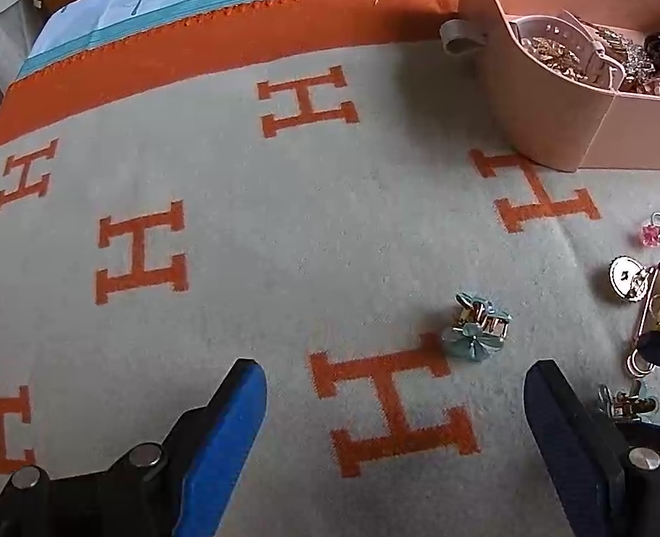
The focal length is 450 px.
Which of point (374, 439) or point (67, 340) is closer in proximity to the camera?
point (374, 439)

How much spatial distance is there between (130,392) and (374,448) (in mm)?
93

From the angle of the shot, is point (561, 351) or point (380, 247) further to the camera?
point (380, 247)

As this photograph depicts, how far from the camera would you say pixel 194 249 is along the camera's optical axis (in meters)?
0.178

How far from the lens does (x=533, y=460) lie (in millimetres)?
126

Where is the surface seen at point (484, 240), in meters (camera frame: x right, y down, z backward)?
(0.059, -0.011, -0.164)

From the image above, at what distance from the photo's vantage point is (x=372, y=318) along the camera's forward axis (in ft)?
0.511

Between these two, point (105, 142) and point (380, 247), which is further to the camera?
point (105, 142)

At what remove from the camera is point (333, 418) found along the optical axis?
0.142 meters

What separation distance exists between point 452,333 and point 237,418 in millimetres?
80

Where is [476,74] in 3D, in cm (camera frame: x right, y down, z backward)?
(7.4, -10.1, -20.6)

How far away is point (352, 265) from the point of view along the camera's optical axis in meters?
0.166

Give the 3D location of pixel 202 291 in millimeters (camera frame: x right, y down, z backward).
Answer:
(-50, 9, -169)

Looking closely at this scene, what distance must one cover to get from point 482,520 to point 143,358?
0.436ft

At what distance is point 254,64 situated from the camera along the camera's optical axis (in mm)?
227

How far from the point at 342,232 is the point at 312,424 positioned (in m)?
0.073

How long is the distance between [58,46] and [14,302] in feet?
0.766

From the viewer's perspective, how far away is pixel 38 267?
0.607 ft

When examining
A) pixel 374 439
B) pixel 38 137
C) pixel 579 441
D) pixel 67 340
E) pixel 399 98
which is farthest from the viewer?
pixel 38 137

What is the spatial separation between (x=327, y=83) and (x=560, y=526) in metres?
0.219

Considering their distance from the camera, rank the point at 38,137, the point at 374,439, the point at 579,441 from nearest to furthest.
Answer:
the point at 579,441 → the point at 374,439 → the point at 38,137

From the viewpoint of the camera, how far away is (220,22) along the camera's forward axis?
253 millimetres

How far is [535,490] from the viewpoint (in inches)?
4.78
